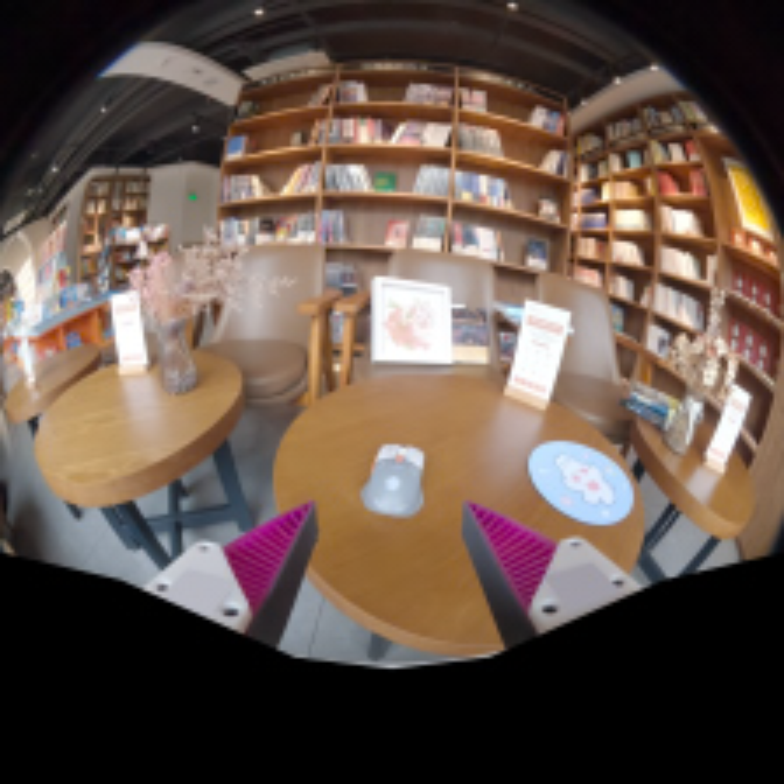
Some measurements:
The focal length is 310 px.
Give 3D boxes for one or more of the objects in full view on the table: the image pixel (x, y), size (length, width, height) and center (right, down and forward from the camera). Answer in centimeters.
1. gray computer mouse: [393, 488]; [6.6, 5.2, 4.3]; [0.3, 11.5, 33.8] cm

